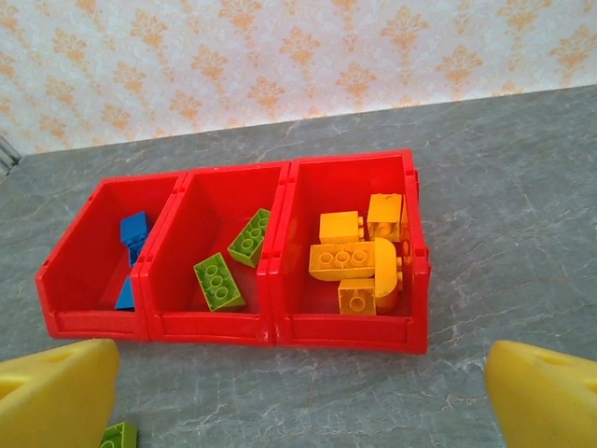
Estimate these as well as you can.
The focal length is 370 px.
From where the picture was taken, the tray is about 311 millimeters away.
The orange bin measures 122 millimeters across.
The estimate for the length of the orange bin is 181 millimeters.
